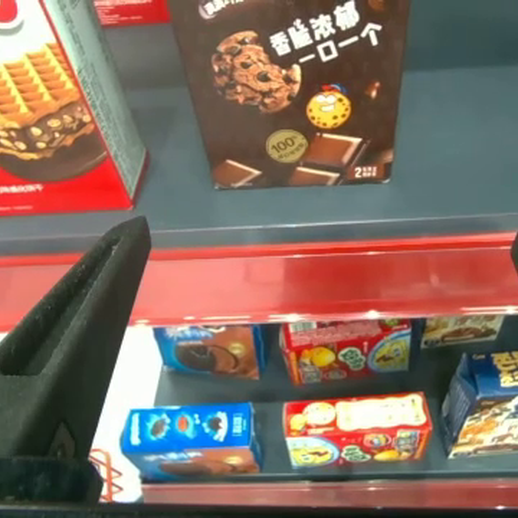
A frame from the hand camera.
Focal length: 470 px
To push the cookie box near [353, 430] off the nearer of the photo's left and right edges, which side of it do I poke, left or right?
Left
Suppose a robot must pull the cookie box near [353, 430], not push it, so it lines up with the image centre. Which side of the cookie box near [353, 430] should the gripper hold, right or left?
Left
